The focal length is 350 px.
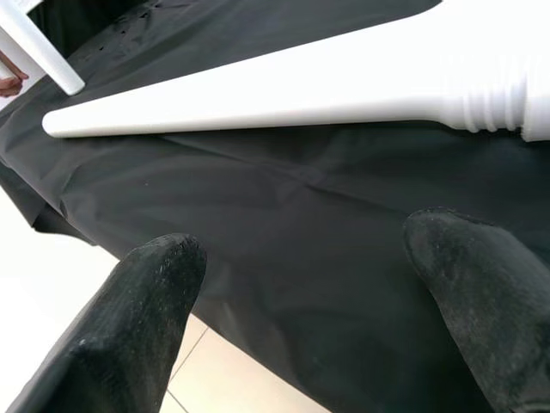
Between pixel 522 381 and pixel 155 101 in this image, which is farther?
pixel 155 101

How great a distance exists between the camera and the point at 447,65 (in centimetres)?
11.6

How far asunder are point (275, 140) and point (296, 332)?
107mm

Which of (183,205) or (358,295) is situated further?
(183,205)

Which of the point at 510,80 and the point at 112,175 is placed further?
the point at 112,175

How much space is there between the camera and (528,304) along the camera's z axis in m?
0.061

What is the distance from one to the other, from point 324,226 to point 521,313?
0.086m

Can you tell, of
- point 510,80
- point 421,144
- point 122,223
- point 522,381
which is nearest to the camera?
point 522,381

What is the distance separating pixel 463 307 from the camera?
74 millimetres

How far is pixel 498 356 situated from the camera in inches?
2.57

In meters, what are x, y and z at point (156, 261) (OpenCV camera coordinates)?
(-0.026, 0.013, 0.077)

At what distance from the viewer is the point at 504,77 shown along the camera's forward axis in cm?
10.5

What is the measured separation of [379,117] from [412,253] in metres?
0.070

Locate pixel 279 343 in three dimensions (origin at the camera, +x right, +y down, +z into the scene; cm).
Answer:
(0.2, 5.1, 12.3)

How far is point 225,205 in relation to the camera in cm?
17.8

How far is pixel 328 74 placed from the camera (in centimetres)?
15.0

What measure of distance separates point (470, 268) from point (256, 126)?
13.9cm

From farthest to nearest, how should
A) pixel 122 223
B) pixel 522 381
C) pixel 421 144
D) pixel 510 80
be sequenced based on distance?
pixel 122 223
pixel 421 144
pixel 510 80
pixel 522 381

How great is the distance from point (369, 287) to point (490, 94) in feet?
0.239

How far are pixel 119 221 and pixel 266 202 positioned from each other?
0.100 m

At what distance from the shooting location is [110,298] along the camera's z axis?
65 mm

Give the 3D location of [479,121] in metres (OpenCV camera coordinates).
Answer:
(0.071, -0.027, 0.121)

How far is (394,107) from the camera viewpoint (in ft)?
0.447
